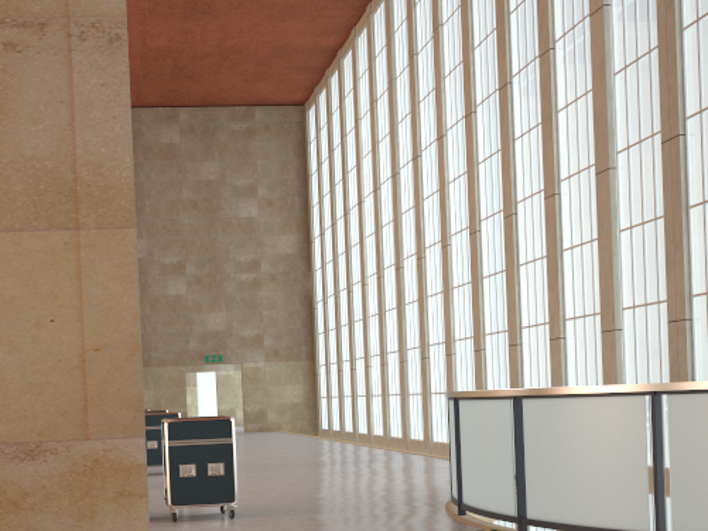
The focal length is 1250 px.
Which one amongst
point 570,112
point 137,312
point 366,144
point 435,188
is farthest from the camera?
point 366,144

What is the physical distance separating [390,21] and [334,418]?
2202 cm

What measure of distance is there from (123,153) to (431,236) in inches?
1231

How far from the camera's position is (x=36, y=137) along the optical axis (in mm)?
12286

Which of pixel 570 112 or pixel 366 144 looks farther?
pixel 366 144

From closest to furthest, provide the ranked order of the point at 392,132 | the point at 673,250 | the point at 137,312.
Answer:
the point at 137,312 → the point at 673,250 → the point at 392,132

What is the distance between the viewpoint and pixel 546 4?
31.8m

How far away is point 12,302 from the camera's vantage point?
12066mm

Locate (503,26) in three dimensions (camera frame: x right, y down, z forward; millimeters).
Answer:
(3971, -6341, 35054)

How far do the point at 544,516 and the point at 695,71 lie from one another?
490 inches

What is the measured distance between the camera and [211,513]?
19390 mm

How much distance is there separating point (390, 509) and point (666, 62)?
11.2 m

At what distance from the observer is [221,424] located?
18.4m

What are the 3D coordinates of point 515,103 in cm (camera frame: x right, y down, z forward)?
(426, -425, 3461)

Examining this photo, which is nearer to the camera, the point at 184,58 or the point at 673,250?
the point at 673,250

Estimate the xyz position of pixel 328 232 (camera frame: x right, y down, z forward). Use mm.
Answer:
(-1290, -1603, 62810)

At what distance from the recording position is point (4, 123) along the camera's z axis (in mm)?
12243

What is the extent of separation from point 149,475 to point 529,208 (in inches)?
476

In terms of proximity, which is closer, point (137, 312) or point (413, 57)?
point (137, 312)

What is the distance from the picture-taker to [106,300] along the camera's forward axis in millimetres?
12217

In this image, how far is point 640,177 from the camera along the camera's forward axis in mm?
26679

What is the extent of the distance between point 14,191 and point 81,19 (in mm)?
1806

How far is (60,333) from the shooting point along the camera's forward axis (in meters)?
12.1
